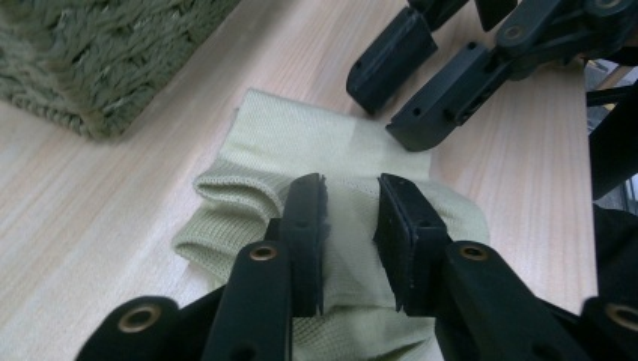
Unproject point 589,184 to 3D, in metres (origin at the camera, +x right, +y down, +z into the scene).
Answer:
(0.133, 0.002, 0.160)

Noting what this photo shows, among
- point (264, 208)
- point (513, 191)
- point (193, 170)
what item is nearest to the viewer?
point (264, 208)

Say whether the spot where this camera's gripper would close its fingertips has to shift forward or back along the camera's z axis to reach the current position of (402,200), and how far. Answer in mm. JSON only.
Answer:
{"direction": "back", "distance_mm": 31}

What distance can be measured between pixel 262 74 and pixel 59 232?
10.0 cm

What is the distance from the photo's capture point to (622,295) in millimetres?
184

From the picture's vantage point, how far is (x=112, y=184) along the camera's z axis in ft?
0.383

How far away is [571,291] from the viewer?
132 millimetres

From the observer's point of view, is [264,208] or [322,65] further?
[322,65]

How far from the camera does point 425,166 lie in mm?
117

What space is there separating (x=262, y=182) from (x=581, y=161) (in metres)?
0.167

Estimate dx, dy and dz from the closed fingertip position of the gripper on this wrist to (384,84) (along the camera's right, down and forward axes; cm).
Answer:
(1.7, -4.7, 2.2)

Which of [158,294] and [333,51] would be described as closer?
[158,294]

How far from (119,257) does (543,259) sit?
163 mm

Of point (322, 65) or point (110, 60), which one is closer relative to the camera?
point (110, 60)

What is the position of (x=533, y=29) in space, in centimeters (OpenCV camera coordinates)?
(6.4, -4.5, 9.7)

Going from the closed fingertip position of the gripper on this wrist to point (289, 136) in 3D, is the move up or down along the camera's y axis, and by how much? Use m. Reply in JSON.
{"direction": "up", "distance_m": 0.023}

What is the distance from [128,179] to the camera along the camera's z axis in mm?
118

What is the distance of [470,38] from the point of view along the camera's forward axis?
0.195 metres

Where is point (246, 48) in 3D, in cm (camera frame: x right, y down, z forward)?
(-3.6, -6.4, 15.7)

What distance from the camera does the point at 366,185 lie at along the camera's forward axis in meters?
0.104

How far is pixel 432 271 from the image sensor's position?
71 millimetres

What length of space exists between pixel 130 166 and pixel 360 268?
92 millimetres

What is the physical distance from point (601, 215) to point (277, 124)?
0.252 m

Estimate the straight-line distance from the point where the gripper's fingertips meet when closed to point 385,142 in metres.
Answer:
0.027

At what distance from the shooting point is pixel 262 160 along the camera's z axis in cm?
10.6

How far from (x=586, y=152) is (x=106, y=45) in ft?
0.724

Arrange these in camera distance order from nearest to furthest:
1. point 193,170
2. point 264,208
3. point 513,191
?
point 264,208
point 193,170
point 513,191
